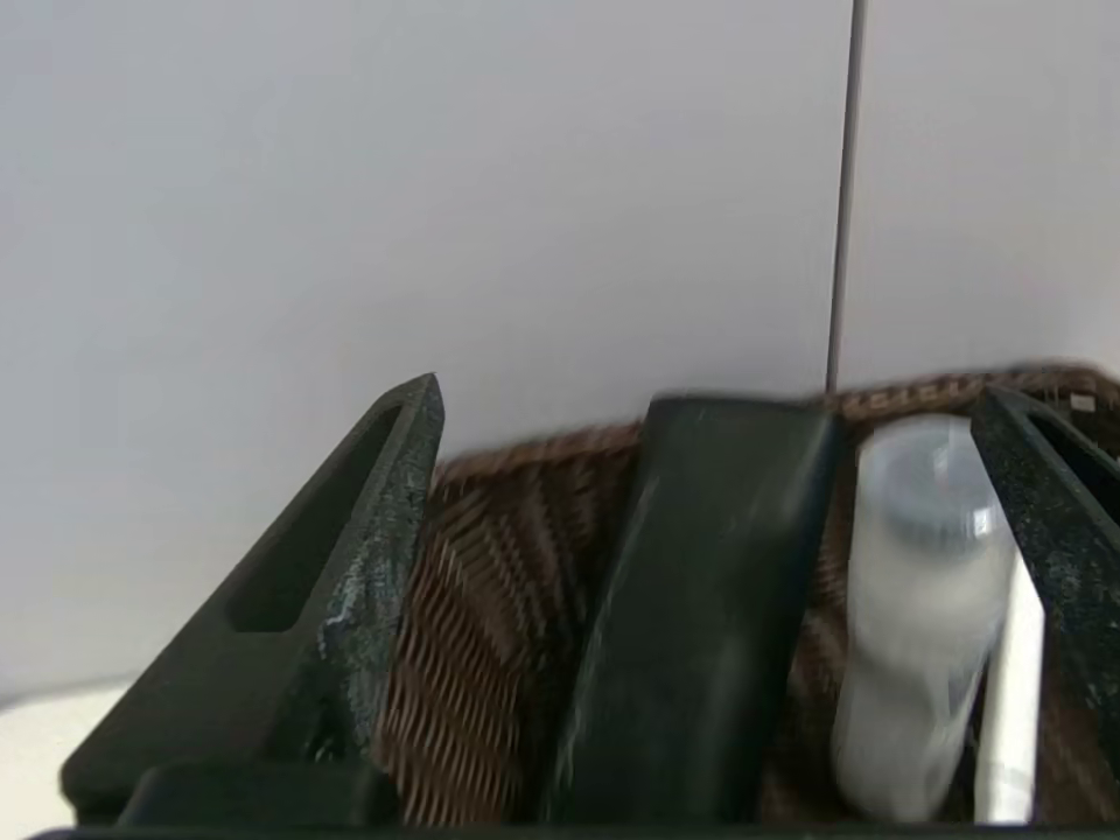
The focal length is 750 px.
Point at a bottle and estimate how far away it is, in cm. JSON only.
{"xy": [917, 607], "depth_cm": 19.2}
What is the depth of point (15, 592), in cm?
30.9
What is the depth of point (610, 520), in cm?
30.5
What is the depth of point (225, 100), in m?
0.213
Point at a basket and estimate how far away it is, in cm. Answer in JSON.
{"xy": [476, 607], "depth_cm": 29.4}
